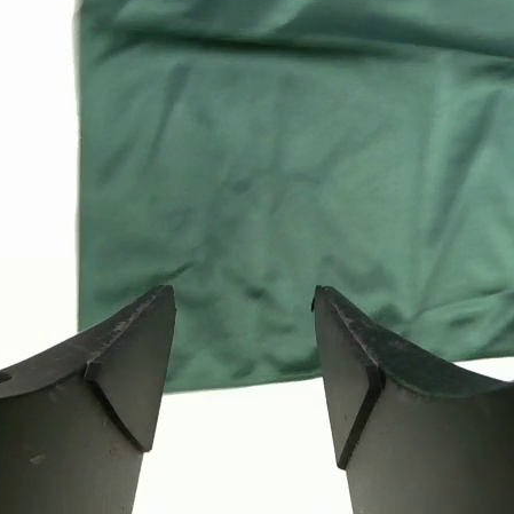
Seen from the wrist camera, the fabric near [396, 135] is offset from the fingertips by 10.2 centimetres right.
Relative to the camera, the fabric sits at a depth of 31.5 centimetres.
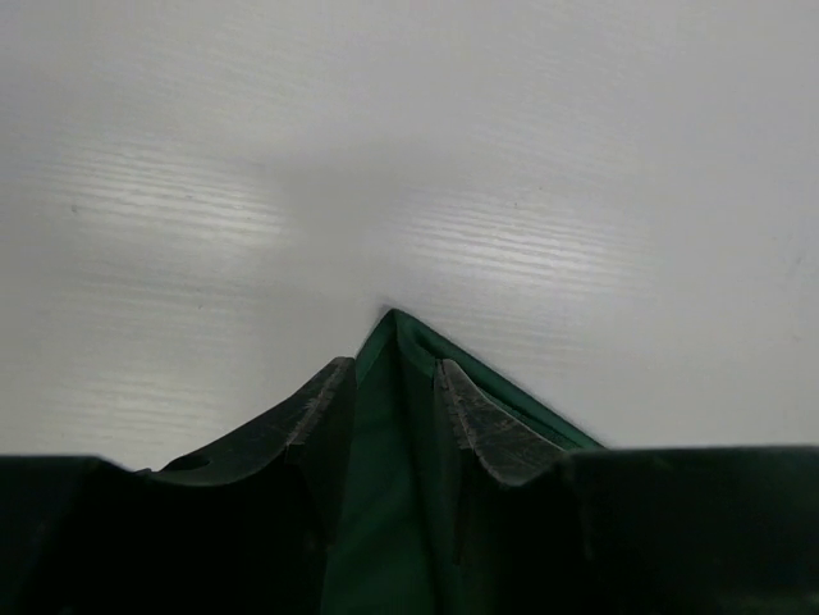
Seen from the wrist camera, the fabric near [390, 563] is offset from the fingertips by 0.5 centimetres left.
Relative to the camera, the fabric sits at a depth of 23.8 centimetres.
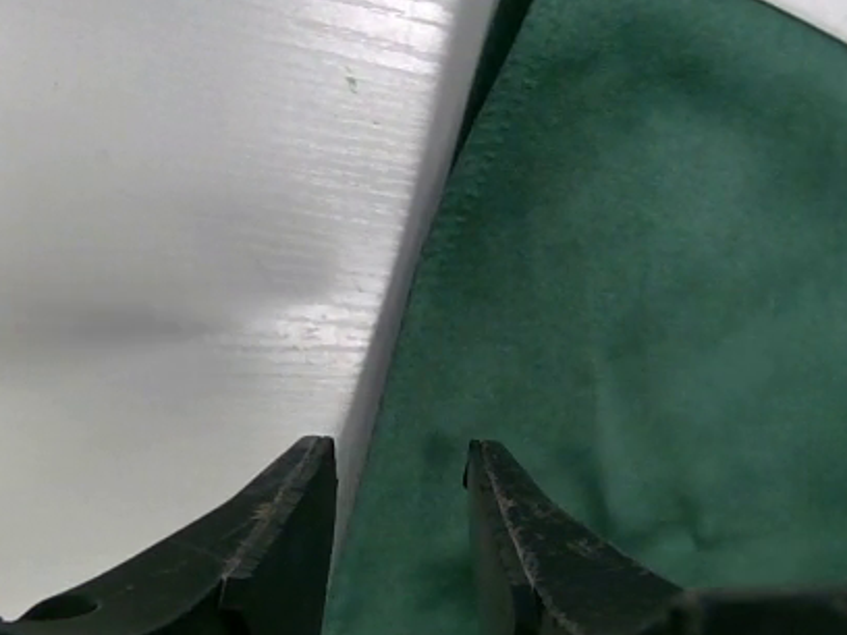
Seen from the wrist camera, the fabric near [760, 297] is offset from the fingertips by 9.6 centimetres right.
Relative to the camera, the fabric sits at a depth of 22.1 centimetres.
